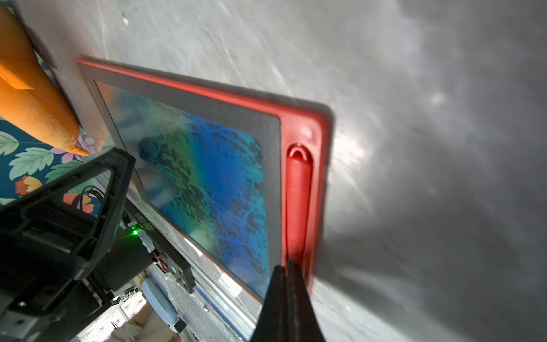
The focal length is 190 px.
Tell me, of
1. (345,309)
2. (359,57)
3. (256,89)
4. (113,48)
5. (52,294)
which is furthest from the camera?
(52,294)

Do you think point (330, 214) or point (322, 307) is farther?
point (322, 307)

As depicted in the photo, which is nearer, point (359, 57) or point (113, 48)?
point (359, 57)

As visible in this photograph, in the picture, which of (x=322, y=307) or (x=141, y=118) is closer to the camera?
(x=322, y=307)

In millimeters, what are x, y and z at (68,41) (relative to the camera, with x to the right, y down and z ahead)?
(-159, -91, 146)

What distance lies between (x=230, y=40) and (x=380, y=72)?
0.047 meters

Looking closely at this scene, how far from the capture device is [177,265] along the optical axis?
24.8 cm

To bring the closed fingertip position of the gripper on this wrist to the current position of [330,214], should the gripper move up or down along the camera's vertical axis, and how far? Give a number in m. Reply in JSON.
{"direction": "up", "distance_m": 0.035}

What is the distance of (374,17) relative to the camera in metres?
0.040

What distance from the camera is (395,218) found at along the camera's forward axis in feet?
0.182

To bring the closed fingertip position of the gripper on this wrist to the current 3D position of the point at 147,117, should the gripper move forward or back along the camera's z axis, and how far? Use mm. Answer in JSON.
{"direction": "forward", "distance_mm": 25}

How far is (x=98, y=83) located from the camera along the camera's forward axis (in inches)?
5.67

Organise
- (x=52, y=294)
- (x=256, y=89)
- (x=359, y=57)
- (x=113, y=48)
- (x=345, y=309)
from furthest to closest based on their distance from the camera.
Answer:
(x=52, y=294)
(x=113, y=48)
(x=345, y=309)
(x=256, y=89)
(x=359, y=57)

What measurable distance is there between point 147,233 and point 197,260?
136 mm

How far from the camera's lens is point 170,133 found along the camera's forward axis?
111 mm

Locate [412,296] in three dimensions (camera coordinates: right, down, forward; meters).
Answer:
(0.045, 0.039, 0.063)

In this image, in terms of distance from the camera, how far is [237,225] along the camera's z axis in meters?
0.112

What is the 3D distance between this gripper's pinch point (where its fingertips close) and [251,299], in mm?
85

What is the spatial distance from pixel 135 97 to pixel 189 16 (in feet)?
0.243

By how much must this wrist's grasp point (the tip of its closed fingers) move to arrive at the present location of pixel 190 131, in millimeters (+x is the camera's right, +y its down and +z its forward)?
(-44, -69, 2)

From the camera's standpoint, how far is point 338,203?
6.5cm

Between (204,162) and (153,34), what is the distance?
2.25 inches

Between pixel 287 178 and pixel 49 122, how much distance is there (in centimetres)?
33.5

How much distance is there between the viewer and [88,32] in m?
0.120

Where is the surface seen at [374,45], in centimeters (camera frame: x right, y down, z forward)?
(2.2, -2.5, 4.2)

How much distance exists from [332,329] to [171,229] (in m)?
0.192

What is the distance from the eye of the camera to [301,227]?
0.250 ft
